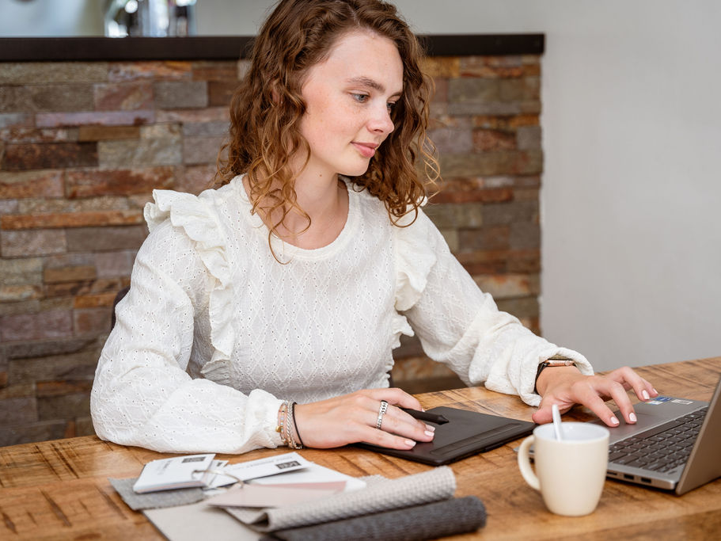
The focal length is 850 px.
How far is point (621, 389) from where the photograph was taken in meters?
1.21

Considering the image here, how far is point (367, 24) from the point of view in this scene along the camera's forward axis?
1.51m

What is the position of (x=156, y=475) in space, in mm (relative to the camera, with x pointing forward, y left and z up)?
(987, 236, -237)

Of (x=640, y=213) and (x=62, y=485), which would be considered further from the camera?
(x=640, y=213)

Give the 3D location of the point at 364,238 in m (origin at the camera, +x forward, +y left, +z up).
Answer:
(1.64, -0.01, 0.06)

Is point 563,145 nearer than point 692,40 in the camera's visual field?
No

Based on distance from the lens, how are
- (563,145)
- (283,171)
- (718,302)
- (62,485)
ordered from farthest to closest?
(563,145) → (718,302) → (283,171) → (62,485)

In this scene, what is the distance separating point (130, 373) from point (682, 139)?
1584 millimetres

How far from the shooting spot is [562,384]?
1296mm

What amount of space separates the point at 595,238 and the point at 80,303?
1.55m

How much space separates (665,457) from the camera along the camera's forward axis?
1.01 metres

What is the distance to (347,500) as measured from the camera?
2.76 feet

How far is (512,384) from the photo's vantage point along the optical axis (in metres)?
1.42

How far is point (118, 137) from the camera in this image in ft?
8.02

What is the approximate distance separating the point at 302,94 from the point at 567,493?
890 mm

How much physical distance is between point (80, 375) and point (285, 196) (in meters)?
1.24

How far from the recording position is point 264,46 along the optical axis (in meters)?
1.57

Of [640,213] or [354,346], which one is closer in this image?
[354,346]

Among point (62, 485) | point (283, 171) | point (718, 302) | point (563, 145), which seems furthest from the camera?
point (563, 145)

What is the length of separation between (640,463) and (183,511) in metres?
0.52

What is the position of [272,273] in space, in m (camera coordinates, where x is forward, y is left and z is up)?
(1.52, 0.16, -0.01)

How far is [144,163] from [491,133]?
1.12 meters

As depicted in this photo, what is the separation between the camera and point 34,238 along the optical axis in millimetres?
2393
